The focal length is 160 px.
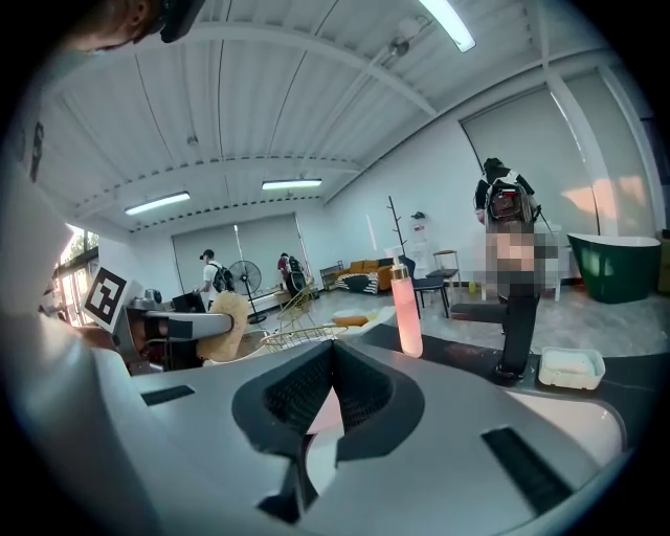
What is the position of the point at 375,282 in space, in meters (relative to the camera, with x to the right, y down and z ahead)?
(0.755, 0.317, 2.948)

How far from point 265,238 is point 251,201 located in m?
1.04

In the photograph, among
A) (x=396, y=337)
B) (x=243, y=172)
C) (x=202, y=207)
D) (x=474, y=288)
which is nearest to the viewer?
(x=396, y=337)

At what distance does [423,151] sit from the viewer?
2.16 meters

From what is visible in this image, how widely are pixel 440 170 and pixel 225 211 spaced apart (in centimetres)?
475.4

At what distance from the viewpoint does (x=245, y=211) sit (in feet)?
12.34

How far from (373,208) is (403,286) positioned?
11.294ft

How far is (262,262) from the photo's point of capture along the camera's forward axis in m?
4.02

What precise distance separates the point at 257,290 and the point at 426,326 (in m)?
3.79

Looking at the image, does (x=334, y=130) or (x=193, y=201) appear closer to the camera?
(x=334, y=130)

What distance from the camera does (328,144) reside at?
237.2 centimetres

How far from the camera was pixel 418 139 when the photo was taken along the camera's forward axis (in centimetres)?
214.6

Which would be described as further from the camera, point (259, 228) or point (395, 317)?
point (259, 228)

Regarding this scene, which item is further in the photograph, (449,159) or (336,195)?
(336,195)

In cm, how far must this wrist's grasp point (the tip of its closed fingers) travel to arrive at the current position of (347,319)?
160.5

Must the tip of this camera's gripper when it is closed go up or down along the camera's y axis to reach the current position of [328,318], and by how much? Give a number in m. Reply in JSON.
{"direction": "down", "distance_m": 0.842}

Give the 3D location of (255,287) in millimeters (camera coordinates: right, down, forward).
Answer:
(-1953, 538, 3633)

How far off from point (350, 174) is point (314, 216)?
169.6cm

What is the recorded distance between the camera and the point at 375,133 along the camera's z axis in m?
2.26

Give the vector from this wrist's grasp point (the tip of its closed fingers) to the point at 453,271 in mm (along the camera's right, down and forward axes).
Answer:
(1602, 31, 1743)

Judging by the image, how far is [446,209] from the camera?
215.8 centimetres

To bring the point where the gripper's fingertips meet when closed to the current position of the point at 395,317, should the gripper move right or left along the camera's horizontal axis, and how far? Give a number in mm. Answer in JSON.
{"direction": "right", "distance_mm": 604}

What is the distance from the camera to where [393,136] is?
232.9 cm

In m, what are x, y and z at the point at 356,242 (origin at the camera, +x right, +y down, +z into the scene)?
(0.550, -0.609, 4.117)

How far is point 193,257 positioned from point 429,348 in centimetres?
475.5

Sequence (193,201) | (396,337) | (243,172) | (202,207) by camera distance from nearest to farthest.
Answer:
1. (396,337)
2. (243,172)
3. (193,201)
4. (202,207)

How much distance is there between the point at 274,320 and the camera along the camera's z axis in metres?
3.12
